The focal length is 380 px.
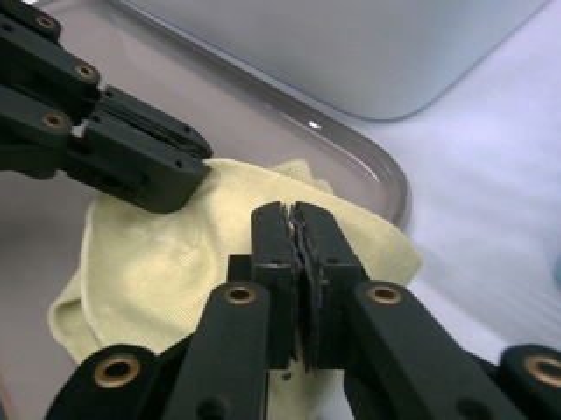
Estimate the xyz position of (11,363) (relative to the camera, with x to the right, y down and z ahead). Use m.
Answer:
(-0.092, 0.052, 0.123)

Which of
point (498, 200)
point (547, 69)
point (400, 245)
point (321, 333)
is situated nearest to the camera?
point (321, 333)

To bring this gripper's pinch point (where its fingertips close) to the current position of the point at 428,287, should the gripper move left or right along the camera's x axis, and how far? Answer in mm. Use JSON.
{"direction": "right", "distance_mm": 48}

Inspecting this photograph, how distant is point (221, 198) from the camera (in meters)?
0.11

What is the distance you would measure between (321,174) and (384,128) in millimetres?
41

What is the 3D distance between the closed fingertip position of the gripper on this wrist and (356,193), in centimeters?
5.2

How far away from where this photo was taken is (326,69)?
170 mm

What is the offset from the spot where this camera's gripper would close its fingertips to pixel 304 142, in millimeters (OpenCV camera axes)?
(9, -37, 61)

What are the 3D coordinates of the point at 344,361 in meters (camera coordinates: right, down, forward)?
(0.012, 0.030, 0.076)

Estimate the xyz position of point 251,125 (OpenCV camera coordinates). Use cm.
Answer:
(-1.4, -4.1, 18.4)

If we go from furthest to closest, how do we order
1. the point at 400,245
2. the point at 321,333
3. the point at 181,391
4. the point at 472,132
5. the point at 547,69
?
1. the point at 547,69
2. the point at 472,132
3. the point at 400,245
4. the point at 321,333
5. the point at 181,391

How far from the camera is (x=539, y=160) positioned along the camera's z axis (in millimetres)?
160

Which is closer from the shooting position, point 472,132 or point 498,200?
point 498,200

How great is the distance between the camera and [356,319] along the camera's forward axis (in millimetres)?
67

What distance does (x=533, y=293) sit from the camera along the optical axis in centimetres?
12.7

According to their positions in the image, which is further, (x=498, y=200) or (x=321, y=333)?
(x=498, y=200)

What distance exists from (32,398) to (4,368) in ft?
0.06

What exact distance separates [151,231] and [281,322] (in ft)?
0.19

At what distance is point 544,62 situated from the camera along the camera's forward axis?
197 millimetres

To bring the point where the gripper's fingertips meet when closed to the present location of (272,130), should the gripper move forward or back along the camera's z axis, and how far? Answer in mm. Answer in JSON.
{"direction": "forward", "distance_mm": 68}

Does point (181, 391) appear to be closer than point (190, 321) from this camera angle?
Yes

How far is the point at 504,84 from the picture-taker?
189 mm

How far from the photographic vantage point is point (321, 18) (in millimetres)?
151

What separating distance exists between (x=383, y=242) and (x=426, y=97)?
0.344 ft

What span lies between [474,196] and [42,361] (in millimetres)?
167

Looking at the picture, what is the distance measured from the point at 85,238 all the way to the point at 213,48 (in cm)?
16.3

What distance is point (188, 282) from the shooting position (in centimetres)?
10.0
